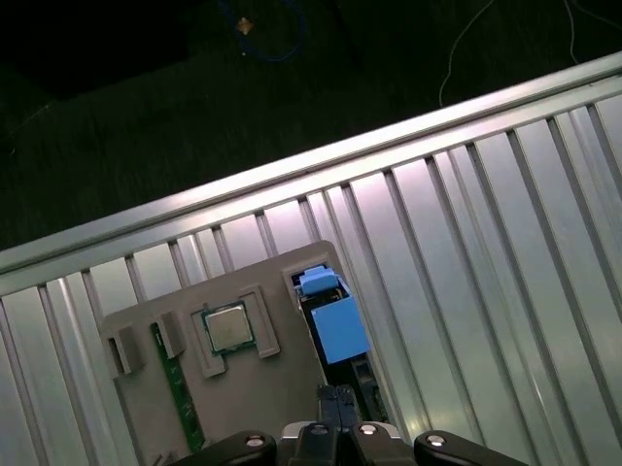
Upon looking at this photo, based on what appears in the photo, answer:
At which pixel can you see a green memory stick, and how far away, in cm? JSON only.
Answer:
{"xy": [176, 389], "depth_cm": 30.0}

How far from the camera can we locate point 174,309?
32.1cm

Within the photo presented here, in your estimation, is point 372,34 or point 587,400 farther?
point 372,34

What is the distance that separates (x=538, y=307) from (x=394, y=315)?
0.424ft

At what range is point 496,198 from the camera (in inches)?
13.46

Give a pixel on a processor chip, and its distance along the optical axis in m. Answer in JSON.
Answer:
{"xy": [225, 329], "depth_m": 0.310}

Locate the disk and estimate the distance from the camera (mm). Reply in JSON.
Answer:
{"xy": [335, 325], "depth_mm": 174}

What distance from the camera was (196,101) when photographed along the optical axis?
1.188m

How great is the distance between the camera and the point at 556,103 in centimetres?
35.0

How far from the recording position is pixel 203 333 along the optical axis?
0.313 meters

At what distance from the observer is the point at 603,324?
13.22 inches

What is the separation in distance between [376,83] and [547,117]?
92.9cm

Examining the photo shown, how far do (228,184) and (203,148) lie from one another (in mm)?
907

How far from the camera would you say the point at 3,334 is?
12.78 inches

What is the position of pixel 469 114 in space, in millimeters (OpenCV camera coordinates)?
(143, -112, 346)

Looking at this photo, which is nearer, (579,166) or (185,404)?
(185,404)

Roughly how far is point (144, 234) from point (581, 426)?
416mm

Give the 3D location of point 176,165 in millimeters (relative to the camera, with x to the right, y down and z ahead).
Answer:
(-412, -220, 1172)

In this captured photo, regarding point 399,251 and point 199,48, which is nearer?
point 399,251

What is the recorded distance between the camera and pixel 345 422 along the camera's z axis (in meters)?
0.133
